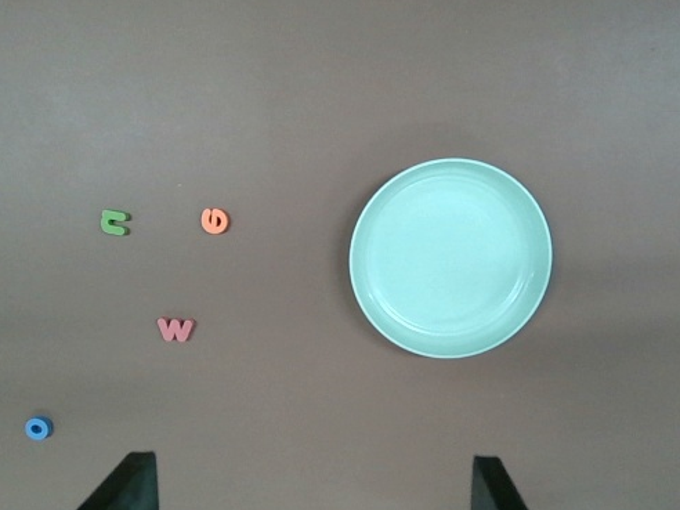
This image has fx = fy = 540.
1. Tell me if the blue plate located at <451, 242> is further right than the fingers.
yes
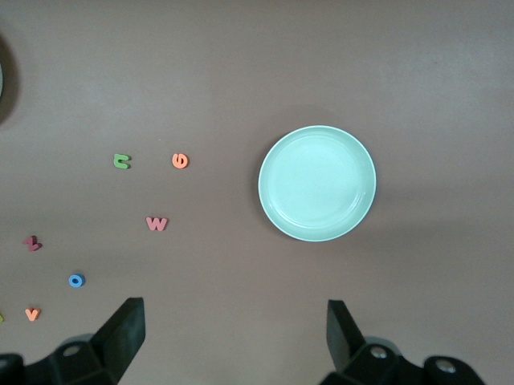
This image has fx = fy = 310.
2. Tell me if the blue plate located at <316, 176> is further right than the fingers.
yes
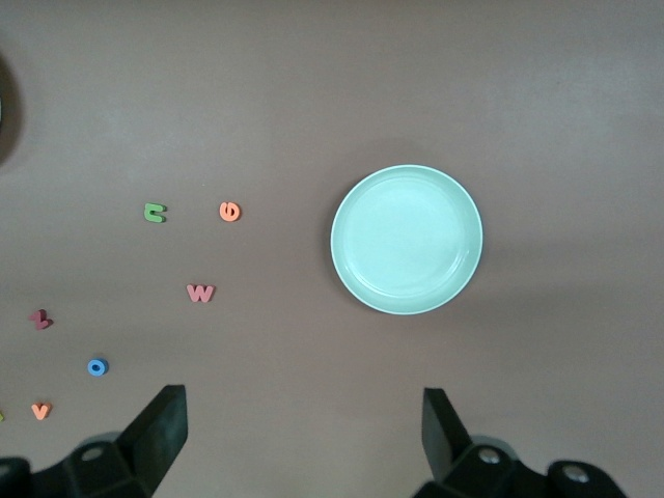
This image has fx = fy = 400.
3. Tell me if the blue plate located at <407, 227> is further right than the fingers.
yes
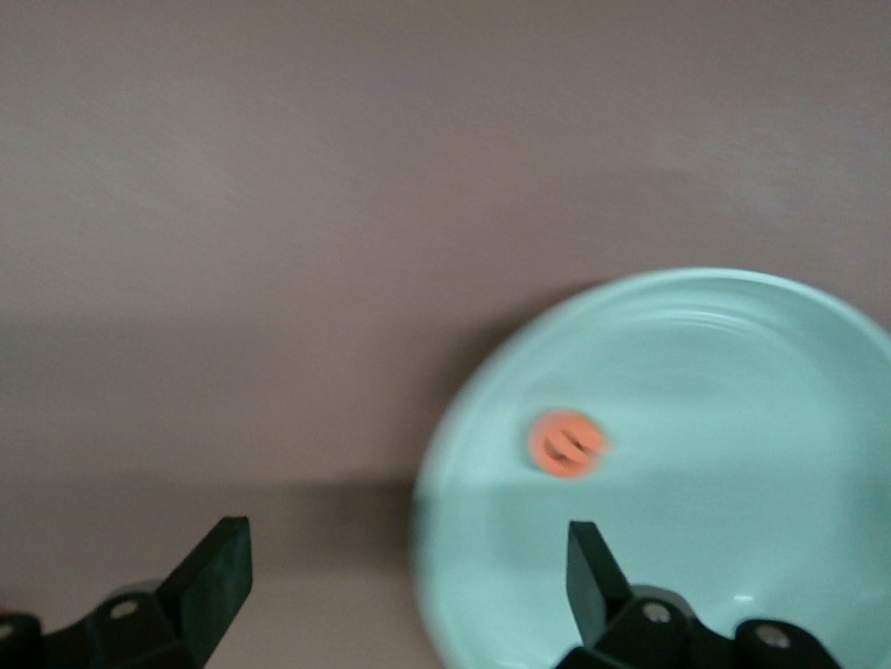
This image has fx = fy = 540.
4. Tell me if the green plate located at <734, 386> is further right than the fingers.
yes
